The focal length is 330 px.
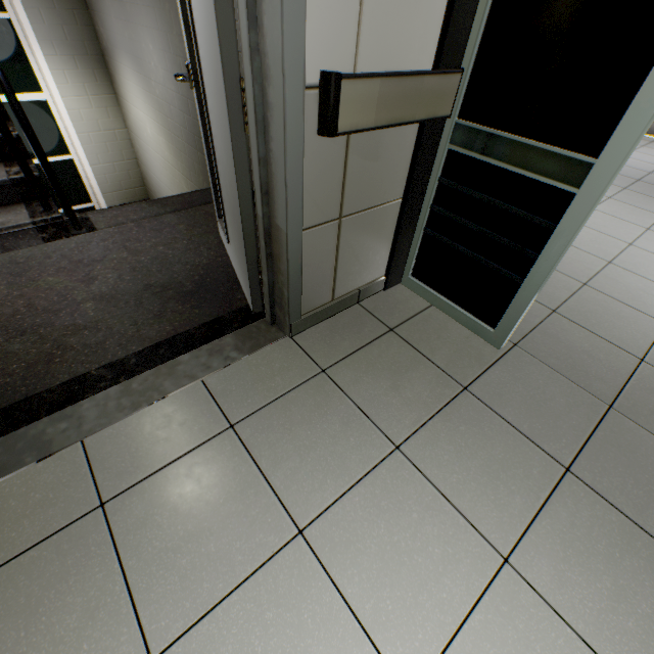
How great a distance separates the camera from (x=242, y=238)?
157cm

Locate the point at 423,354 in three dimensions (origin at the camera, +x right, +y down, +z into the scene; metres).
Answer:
(0.52, 0.15, 1.76)

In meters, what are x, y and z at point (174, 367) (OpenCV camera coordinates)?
(-0.75, 0.20, 1.60)

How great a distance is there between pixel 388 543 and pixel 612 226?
3553mm

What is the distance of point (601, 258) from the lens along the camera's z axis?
262 centimetres

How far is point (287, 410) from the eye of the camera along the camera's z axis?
57.9 inches

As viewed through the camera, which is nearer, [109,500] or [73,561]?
[73,561]

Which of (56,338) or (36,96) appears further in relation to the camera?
(36,96)

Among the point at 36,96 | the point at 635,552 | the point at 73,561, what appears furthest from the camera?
the point at 36,96

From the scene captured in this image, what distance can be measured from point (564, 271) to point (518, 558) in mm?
2117

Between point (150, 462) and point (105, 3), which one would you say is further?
point (105, 3)

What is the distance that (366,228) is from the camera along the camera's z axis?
1.68 m

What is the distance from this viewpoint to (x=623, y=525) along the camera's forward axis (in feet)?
4.00

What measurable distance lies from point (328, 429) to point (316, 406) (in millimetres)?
127

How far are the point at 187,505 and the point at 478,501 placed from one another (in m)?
1.08

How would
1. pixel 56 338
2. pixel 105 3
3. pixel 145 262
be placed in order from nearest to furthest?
pixel 56 338
pixel 145 262
pixel 105 3

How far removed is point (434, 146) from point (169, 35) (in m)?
3.20

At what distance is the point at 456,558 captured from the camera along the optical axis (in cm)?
111

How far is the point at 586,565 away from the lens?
1122 mm

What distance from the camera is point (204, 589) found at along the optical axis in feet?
3.32

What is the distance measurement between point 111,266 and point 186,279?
0.52m

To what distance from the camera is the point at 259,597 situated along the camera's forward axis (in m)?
1.01

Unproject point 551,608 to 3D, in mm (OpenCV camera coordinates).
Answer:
(709, 890, 1033)
